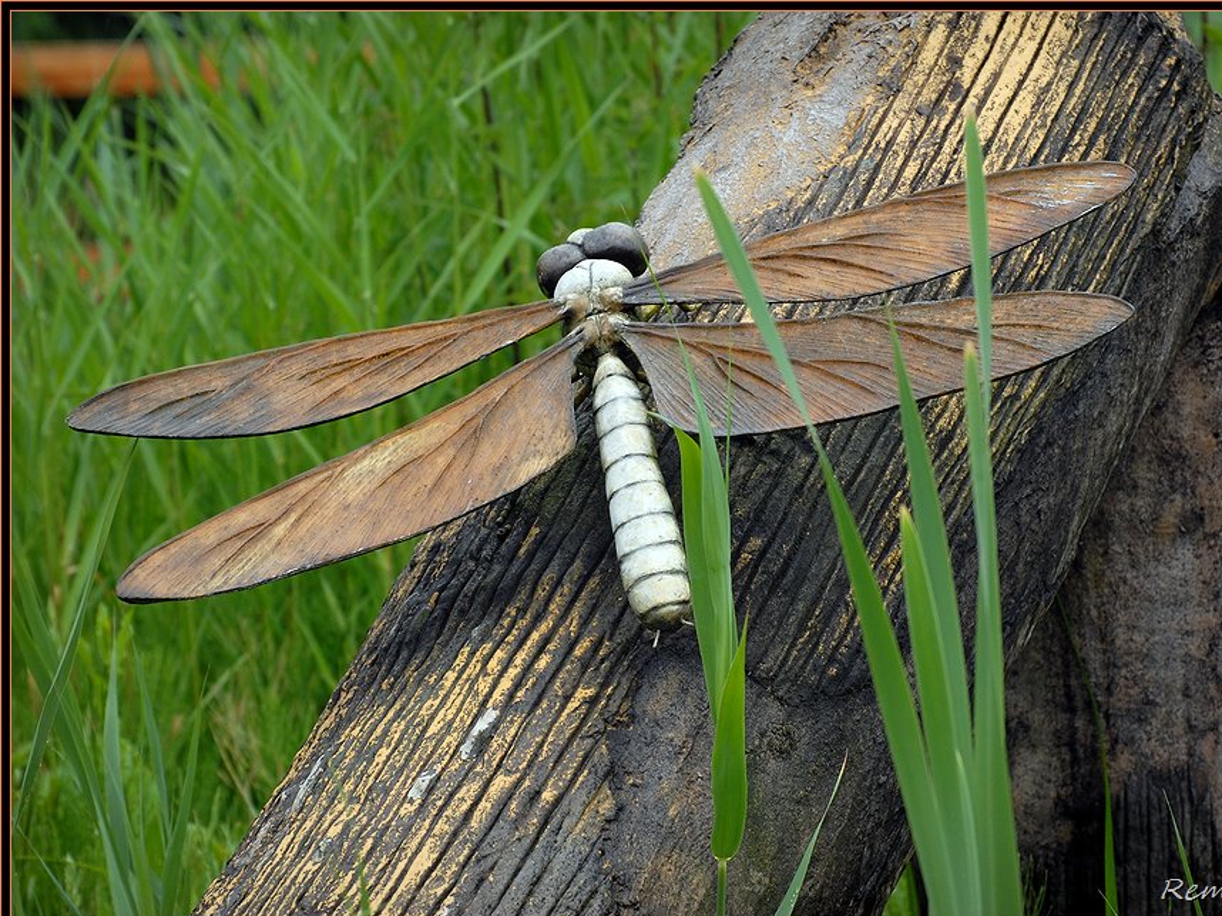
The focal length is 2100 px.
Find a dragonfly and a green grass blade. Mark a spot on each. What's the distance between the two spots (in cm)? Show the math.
Dragonfly: at (614, 375), depth ~ 108.0 cm
Green grass blade: at (862, 594), depth ~ 81.3 cm
Gap across the image ~ 14.3 cm
Depth gap = 108.0 - 81.3 = 26.7 cm
Distance = sqrt(gap across the image**2 + depth gap**2) = sqrt(14.3**2 + 26.7**2) = 30.3 cm
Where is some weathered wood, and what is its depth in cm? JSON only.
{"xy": [529, 583], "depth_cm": 103.8}
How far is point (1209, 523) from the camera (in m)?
1.248
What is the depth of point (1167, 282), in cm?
116.4
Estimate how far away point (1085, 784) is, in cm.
128.1
